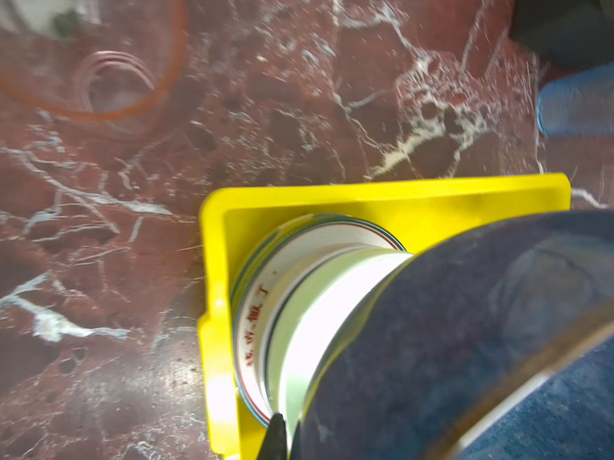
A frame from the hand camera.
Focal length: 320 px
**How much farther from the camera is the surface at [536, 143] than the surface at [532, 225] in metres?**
0.395

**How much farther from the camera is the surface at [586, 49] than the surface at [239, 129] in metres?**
0.105

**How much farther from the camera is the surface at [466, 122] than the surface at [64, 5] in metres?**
0.164

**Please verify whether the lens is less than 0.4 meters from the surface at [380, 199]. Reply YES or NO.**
YES

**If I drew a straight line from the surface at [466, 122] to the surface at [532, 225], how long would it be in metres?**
0.391

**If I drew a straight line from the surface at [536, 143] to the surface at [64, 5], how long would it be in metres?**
0.547

